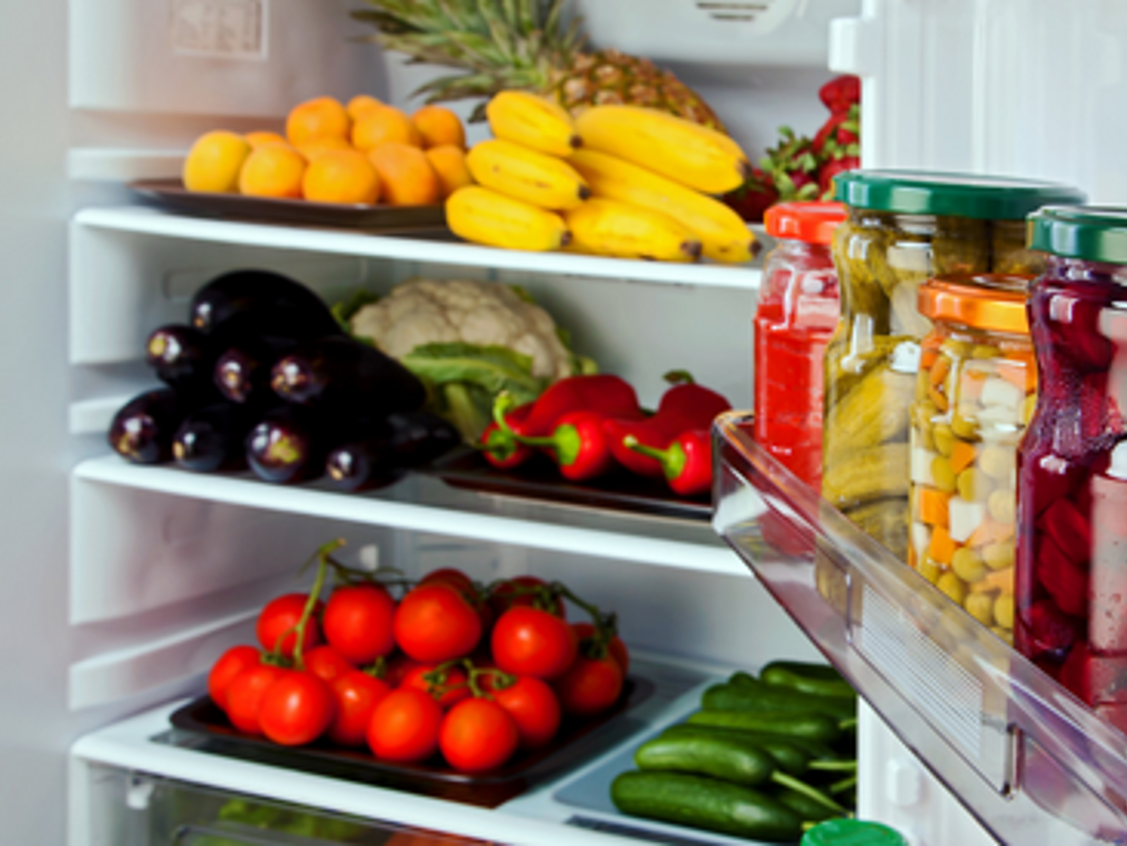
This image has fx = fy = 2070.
Edge to edge, the jar with green lid at (894, 321) spans seven centimetres.
The overall length of the black plastic tray at (429, 770) works out to thirty-one centimetres.
Straight-line distance, the black plastic tray at (429, 770) to the eggplant at (346, 379): twenty-six centimetres.
When the eggplant at (346, 379) and the jar of beets at (1103, 416) are compared by camera distance, the farther is the eggplant.
Of the two, the jar with green lid at (894, 321) and the yellow banana bunch at (669, 204), the farther is the yellow banana bunch.
The cucumber at (774, 724) sits one hundred thirty-three centimetres from the camera.
